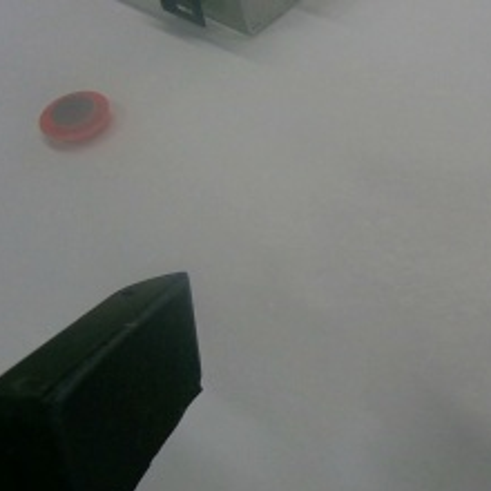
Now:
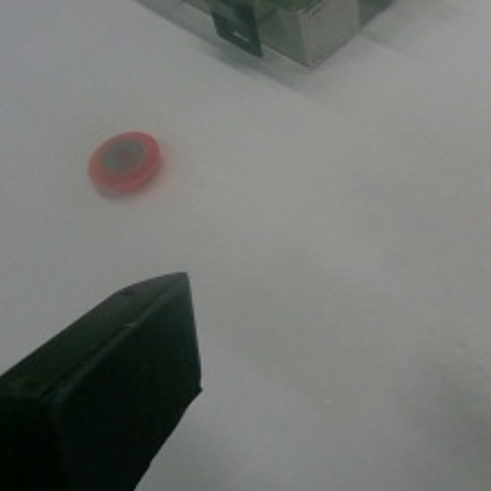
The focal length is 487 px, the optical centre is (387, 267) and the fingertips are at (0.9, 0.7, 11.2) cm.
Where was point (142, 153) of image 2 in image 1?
[92, 110]
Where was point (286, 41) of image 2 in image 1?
[227, 12]
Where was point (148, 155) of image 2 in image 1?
[98, 112]
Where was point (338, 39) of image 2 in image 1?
[275, 9]
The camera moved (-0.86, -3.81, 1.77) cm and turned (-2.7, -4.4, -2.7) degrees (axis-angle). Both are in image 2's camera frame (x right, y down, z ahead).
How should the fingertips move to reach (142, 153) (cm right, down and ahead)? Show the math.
In image 1: (92, 110)
Lens distortion: small
With the camera's turn undone = (92, 110) rotated by (2.7, 4.4, 2.7) degrees = (144, 79)
Shift in y = 79 - 153 = -74 px
Pixels from centre = 79 - 267 = -188 px
Depth = (focal length * move down - pixels from centre * move ahead) / shift = (487 * (-3.81) - (-188) * 1.77) / (-74) = (-1855.47 - (-332.76)) / (-74) = -1522.71 / (-74) = 20.6 cm
Right of the camera = (x - centre x) * depth / focal length = (142 - 387) * 20.6 / 487 = -10.4 cm
Down from the camera = (y - centre y) * depth / focal length = (153 - 267) * 20.6 / 487 = -4.8 cm
From the fingertips = (right, down, depth) - fingertips = (-10.4, -4.8, 20.6) - (0.9, 0.7, 11.2) = (-11.3, -5.5, 9.4) cm
Is that point where the fingertips would close? no
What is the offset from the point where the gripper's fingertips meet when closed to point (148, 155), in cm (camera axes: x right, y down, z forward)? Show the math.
In image 1: (98, 112)
Lens distortion: small
With the camera's turn undone = (98, 112) rotated by (2.7, 4.4, 2.7) degrees = (150, 81)
Shift in y = 81 - 155 = -74 px
Pixels from centre = 81 - 267 = -186 px
Depth = (focal length * move down - pixels from centre * move ahead) / shift = (487 * (-3.81) - (-186) * 1.77) / (-74) = (-1855.47 - (-329.22)) / (-74) = -1526.25 / (-74) = 20.6 cm
Right of the camera = (x - centre x) * depth / focal length = (148 - 387) * 20.6 / 487 = -10.1 cm
Down from the camera = (y - centre y) * depth / focal length = (155 - 267) * 20.6 / 487 = -4.7 cm
From the fingertips = (right, down, depth) - fingertips = (-10.1, -4.7, 20.6) - (0.9, 0.7, 11.2) = (-11.0, -5.4, 9.4) cm
Is that point where the fingertips would close? no
